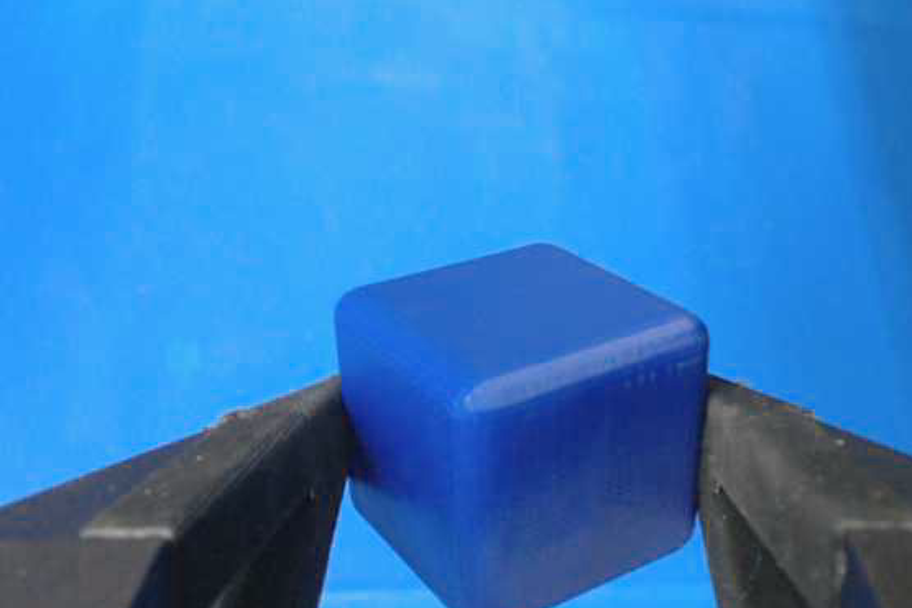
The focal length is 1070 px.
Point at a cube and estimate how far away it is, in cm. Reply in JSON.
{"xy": [523, 429], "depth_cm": 11.9}
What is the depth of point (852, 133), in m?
0.485
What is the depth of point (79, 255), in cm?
38.3
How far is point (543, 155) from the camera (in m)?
0.446
